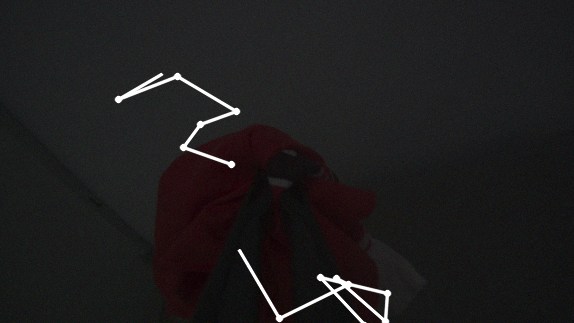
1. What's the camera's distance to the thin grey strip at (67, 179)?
Estimated at 0.451 metres.
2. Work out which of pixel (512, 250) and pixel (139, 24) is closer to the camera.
Pixel (512, 250) is nearer.
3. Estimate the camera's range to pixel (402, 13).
0.404 metres or so.
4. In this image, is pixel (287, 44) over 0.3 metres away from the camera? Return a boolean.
true
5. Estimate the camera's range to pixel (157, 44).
Approximately 0.407 metres.
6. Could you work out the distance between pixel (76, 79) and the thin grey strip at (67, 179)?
It comes to 0.212 metres.
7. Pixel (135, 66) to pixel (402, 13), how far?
About 0.526 metres.
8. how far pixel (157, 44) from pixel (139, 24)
It's about 0.042 metres.
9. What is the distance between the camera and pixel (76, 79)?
The camera is 0.428 metres from pixel (76, 79).
